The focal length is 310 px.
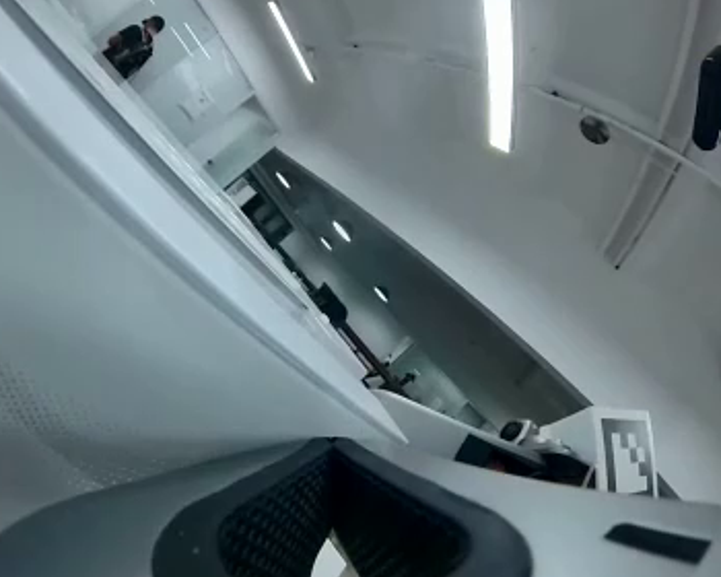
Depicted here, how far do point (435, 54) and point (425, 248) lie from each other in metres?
2.241

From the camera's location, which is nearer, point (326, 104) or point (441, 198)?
point (441, 198)

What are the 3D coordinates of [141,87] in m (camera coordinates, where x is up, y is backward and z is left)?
(2.935, -3.377, 3.093)

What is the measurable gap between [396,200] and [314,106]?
9.795 feet

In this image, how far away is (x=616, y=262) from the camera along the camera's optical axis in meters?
2.657

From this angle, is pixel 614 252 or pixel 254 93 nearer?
pixel 614 252

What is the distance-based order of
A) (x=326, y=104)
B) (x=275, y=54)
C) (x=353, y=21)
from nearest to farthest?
(x=353, y=21)
(x=275, y=54)
(x=326, y=104)

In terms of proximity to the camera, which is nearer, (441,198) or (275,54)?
(441,198)

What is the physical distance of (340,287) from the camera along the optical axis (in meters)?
5.614

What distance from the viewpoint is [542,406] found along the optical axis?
189.75 inches

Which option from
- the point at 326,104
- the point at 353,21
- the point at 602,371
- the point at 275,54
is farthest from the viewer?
the point at 326,104

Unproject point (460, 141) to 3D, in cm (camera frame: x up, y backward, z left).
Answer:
(183.4, -363.3, -126.9)

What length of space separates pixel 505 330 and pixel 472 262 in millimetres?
800

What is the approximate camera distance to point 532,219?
10.538 ft

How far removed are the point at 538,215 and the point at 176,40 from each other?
5.317 meters

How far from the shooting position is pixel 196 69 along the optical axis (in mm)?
3756

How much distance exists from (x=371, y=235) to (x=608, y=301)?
141.36 inches

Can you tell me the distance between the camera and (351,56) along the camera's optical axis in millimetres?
3976

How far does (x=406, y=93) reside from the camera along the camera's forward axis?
12.285 feet

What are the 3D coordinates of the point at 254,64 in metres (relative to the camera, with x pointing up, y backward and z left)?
(3.685, -4.263, 1.665)

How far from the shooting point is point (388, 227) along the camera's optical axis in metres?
3.787

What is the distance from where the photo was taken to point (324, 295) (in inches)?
81.09

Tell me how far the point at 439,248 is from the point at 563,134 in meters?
1.702
